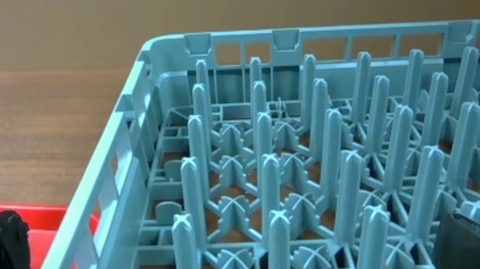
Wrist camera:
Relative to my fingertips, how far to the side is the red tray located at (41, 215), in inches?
left 6.2
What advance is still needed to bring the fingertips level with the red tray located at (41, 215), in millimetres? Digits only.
203
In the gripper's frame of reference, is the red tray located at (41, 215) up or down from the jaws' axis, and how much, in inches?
down 7.2
